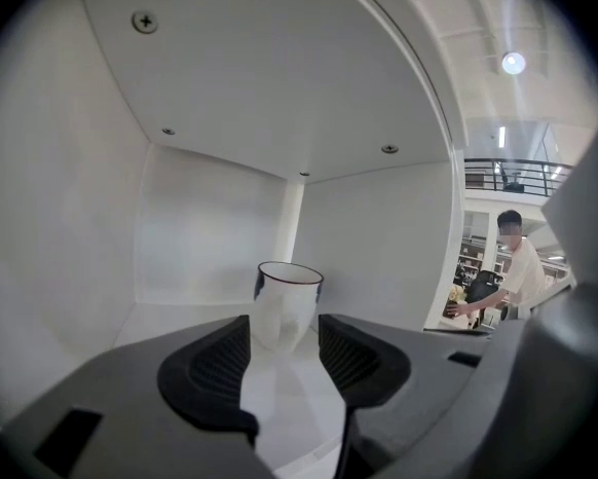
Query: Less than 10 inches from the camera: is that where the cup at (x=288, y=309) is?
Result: Yes
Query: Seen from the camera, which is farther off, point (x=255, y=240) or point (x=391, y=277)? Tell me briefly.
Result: point (x=255, y=240)
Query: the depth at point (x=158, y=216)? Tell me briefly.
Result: About 6.7 inches.
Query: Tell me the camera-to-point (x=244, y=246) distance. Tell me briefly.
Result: Close to 9.9 inches.
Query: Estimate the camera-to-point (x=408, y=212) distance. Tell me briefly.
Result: Its depth is about 5.2 inches.
